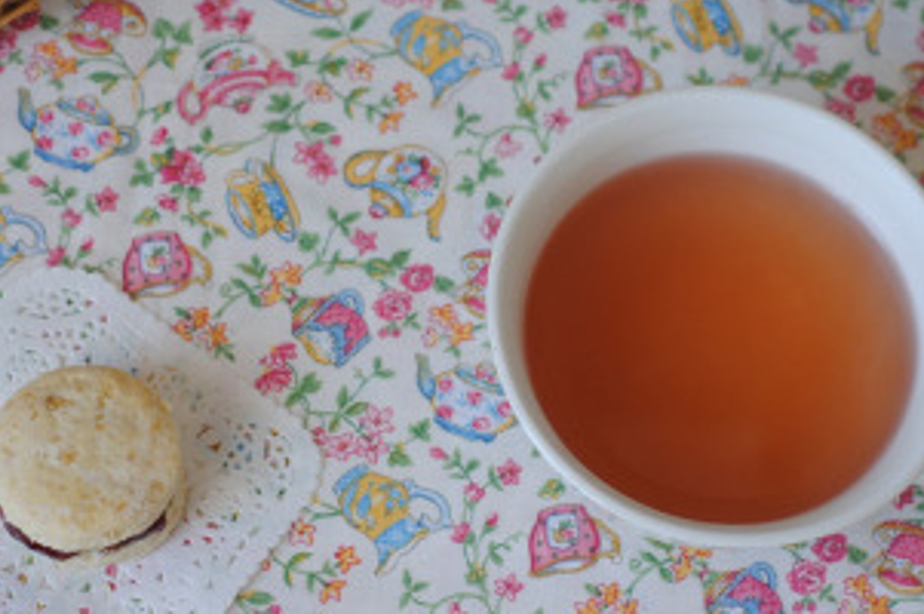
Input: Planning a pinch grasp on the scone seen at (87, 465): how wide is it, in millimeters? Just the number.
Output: 44
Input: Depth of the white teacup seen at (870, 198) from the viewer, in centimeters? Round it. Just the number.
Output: 59
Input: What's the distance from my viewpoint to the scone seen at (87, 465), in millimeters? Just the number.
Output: 567
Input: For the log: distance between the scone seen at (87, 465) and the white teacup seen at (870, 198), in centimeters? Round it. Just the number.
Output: 18
